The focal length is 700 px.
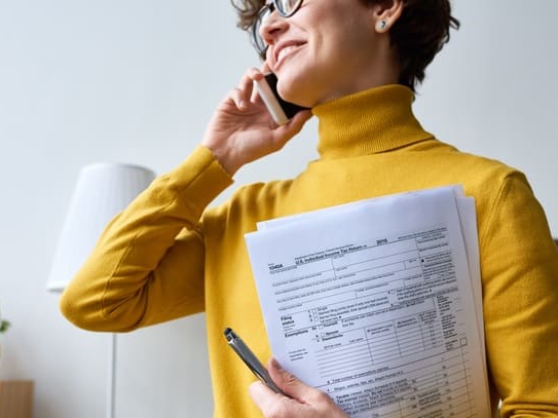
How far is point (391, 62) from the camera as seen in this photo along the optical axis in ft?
3.30

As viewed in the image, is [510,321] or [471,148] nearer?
[510,321]

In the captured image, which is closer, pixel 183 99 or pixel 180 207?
pixel 180 207

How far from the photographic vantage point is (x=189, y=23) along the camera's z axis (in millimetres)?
2138

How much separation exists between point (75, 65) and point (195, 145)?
1.62 feet

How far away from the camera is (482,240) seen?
0.76 metres

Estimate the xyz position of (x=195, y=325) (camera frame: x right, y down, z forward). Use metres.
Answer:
(-0.22, 0.31, 1.90)

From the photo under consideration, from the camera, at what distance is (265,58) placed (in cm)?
106

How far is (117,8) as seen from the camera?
2.21 meters

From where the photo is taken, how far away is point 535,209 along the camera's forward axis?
78cm

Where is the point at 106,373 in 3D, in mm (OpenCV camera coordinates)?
(-478, 456, 1957)

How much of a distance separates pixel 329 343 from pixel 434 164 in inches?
11.3

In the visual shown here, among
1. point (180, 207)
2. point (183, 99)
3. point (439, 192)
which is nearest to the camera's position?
point (439, 192)

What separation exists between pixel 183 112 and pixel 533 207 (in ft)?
4.73

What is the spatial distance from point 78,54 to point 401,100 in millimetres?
1512

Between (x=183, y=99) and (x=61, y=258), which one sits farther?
(x=183, y=99)

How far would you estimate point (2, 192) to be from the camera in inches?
85.2

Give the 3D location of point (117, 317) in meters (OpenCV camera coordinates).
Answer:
(-0.22, 0.15, 0.97)

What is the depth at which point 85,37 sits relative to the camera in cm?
221

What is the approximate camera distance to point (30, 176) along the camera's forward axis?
84.7 inches

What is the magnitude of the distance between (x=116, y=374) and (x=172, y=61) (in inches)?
36.5

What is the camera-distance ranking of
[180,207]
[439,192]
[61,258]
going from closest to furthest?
[439,192] < [180,207] < [61,258]

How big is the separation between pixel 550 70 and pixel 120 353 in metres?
1.38
